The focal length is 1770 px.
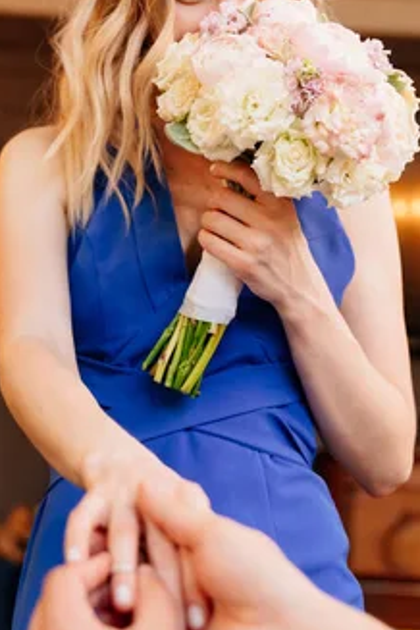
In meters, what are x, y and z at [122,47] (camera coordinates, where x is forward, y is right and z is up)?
(2.34, -0.12, 0.36)

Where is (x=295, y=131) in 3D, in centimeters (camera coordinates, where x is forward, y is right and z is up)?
(215, 10, 22)

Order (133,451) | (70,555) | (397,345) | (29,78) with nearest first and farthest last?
1. (70,555)
2. (133,451)
3. (397,345)
4. (29,78)

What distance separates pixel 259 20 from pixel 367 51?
15cm

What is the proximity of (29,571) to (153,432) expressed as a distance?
0.22m

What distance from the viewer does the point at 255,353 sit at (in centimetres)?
223

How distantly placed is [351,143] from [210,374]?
1.11 ft

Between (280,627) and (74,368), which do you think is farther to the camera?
(74,368)

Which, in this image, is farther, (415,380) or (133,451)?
(415,380)

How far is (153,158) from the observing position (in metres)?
2.33

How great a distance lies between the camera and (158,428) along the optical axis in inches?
85.5

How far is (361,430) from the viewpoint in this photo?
7.07 ft

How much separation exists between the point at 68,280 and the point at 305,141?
0.36 meters

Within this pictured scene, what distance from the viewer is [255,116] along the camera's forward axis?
2.14 meters

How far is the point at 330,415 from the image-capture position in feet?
7.09

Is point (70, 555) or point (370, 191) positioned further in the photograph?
point (370, 191)

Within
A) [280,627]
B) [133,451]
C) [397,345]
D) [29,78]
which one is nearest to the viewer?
[280,627]

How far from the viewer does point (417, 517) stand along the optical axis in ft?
22.2

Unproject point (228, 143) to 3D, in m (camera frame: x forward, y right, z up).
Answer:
(2.18, 0.02, 0.21)

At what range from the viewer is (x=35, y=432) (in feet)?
6.64

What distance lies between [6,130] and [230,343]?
20.5 ft

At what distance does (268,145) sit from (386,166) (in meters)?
0.15

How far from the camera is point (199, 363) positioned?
2.16 meters
